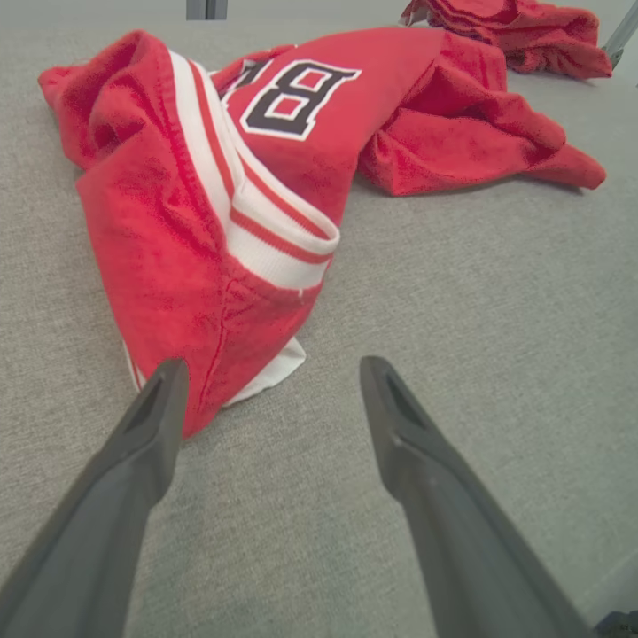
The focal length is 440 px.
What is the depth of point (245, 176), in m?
0.147
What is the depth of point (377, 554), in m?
0.155
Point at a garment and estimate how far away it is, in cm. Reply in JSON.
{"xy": [546, 34], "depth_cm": 36.9}
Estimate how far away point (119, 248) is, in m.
0.135
